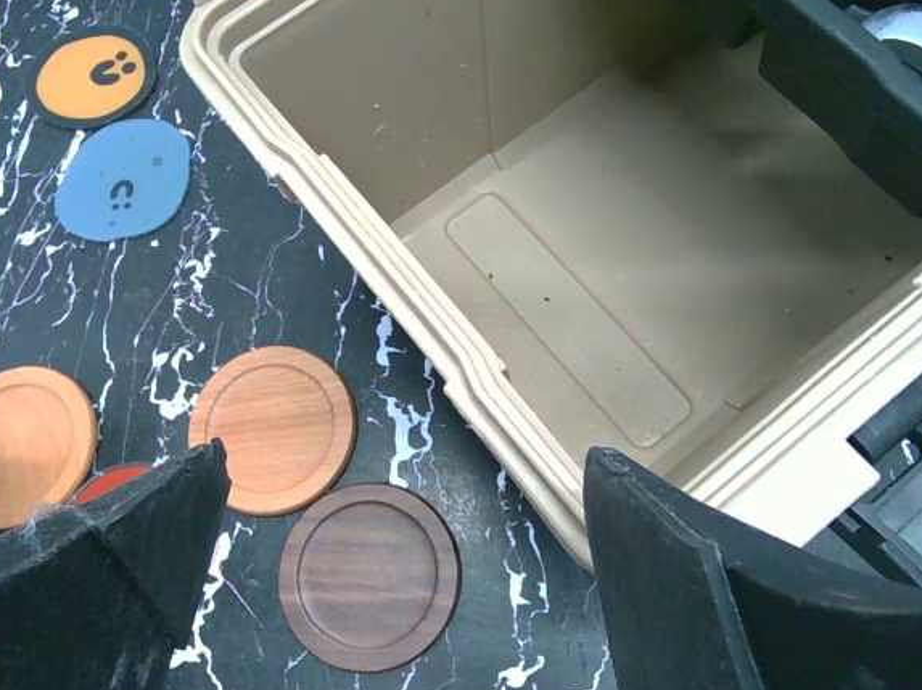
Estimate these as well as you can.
[request] need to line the fingers up with the marked orange coaster at (275, 401), which way, left or right?
[A] right [B] left
[reply] B
[request] How should I move, left or right, to get my gripper in line with the tan case at (663, 288)?
[A] right [B] left
[reply] A
[request] quick check: the grey-blue coaster at (124, 188) left or right of the tool tip
[A] left [B] right
[reply] A
[request] From the tips of the fingers, how far forward along the approach axis is the marked orange coaster at (275, 401)?
[A] 14.7 cm [B] 29.5 cm
[reply] A
[request] Along the approach vector, what's the offset from the TCP to the grey-blue coaster at (124, 188)?
[A] 19.9 cm [B] 28.3 cm
[reply] B
